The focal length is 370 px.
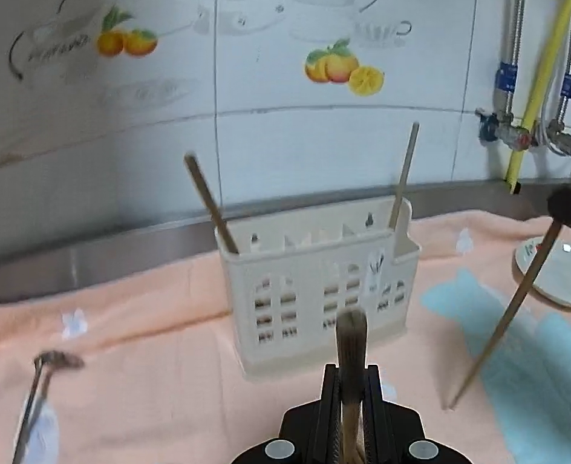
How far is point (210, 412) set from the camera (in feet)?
1.02

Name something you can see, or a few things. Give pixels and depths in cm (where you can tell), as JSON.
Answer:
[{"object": "cream basket", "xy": [319, 279], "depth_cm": 31.2}, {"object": "spoon", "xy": [28, 424]}, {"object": "chopstick", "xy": [352, 339]}]

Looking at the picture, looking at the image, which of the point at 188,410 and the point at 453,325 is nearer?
the point at 188,410

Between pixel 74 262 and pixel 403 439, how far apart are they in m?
0.41

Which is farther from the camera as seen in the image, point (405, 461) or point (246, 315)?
point (246, 315)

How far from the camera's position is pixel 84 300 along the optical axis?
15.66 inches

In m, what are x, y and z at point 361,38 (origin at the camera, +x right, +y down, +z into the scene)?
(0.078, -0.229, 0.388)

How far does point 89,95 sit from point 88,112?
1.8 centimetres

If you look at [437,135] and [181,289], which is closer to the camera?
[181,289]

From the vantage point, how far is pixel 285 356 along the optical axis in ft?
1.13

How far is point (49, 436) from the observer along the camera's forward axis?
0.884ft

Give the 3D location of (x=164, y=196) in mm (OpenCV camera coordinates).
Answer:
(-141, -43, 415)

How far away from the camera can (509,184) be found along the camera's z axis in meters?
0.52

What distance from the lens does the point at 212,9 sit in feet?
1.10

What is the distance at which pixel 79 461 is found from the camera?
0.818 ft

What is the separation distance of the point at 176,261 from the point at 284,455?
37.2 cm

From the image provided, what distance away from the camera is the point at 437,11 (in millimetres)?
387

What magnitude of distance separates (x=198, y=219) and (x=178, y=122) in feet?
0.36
